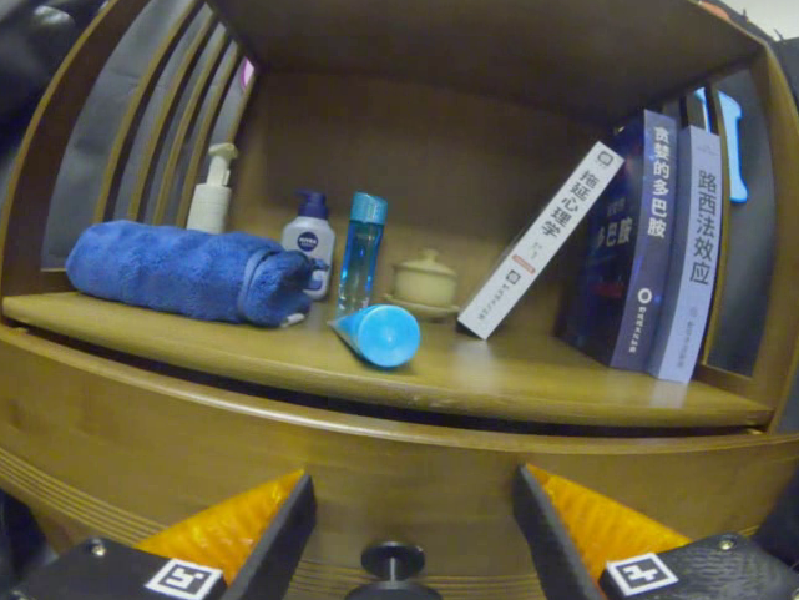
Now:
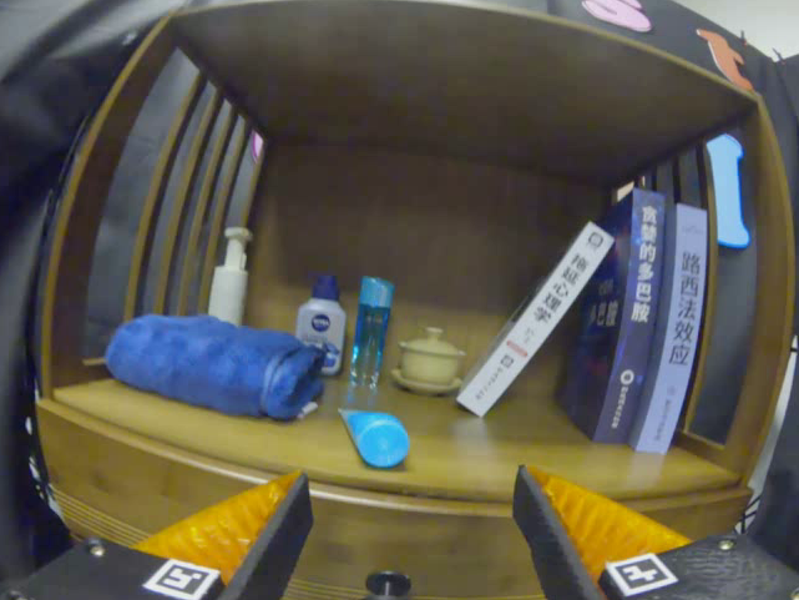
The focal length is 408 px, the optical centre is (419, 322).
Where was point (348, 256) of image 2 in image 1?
[339, 180]
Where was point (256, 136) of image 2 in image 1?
[247, 63]
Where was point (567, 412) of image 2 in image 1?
[574, 344]
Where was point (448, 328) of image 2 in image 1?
[444, 252]
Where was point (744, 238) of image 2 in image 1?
[745, 191]
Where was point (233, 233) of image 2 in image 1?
[218, 149]
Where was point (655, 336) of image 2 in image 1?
[673, 253]
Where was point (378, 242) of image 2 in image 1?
[371, 167]
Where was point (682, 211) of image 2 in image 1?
[695, 132]
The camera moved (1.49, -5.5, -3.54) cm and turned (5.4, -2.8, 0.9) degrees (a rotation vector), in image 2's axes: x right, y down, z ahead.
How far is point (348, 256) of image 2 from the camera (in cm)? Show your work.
Match in image 1: (339, 180)
Lens distortion: too large to triangulate
Depth ~ 54.6 cm
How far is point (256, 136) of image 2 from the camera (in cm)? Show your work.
Match in image 1: (247, 63)
Lens distortion: too large to triangulate
Depth ~ 49.5 cm
